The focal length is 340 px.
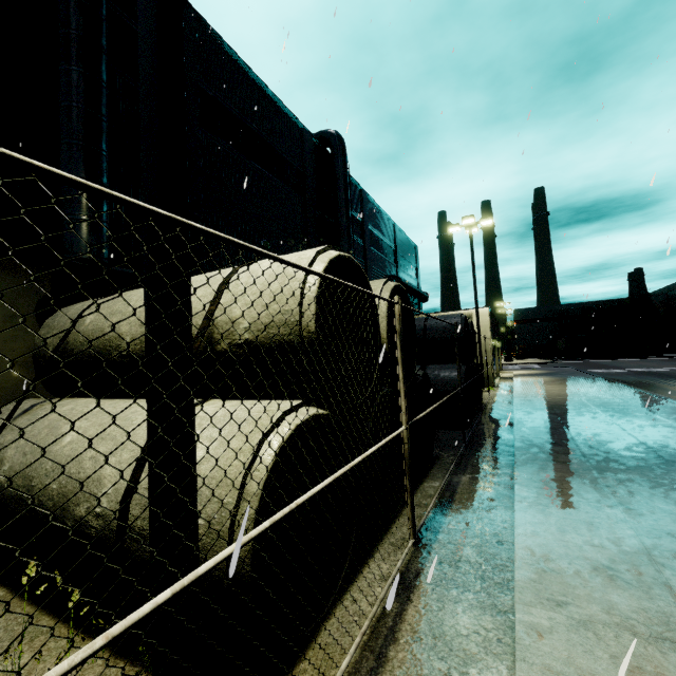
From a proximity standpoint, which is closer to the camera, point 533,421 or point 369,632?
point 369,632

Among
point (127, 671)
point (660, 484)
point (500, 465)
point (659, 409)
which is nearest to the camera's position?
point (127, 671)

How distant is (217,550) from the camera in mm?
2326

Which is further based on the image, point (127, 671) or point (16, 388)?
point (16, 388)

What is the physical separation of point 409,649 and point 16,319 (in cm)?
921

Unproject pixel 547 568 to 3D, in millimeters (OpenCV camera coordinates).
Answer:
(2100, 2311, 3385)

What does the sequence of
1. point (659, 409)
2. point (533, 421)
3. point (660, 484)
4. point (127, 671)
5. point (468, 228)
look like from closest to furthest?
1. point (127, 671)
2. point (660, 484)
3. point (533, 421)
4. point (659, 409)
5. point (468, 228)

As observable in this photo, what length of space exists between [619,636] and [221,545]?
3057mm

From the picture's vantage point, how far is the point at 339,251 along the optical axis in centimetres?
421

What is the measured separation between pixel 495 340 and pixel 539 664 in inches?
1125

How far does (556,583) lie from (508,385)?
21913 millimetres

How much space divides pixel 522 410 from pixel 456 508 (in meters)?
8.43

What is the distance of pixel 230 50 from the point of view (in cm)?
1369

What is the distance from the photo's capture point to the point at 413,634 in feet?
9.45

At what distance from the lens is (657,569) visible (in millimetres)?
3279

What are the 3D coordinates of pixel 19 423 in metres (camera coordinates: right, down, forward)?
(-4.26, 1.14, 4.52)

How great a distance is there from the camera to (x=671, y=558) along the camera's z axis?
3.44 m

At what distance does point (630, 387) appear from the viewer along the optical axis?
16484mm

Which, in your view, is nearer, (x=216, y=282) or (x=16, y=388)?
(x=216, y=282)

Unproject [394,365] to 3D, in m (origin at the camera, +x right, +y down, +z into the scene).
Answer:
(1.13, 0.56, 6.79)

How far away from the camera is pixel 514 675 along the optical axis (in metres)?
2.50

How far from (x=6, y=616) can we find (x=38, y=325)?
6242 millimetres

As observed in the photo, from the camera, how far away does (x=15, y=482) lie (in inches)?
148
